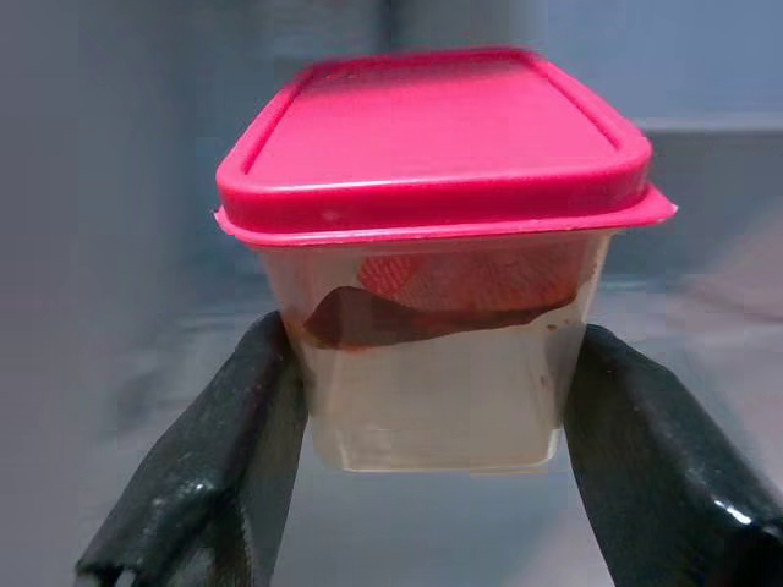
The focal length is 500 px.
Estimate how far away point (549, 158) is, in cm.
6.5
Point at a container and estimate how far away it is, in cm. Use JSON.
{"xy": [431, 204], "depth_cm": 6.3}
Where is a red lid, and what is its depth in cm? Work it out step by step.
Pixel: (466, 143)
Opposite edges: (225, 158), (641, 133)
Size in the image = √((641 − 225)² + (158 − 133)²) = 417 px
True size ≈ 6.0 cm
Distance = focal length × true size / size in the image = 500 × 6.0 / 417 = 7.2 cm
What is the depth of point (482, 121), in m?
0.083
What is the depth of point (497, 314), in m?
0.078
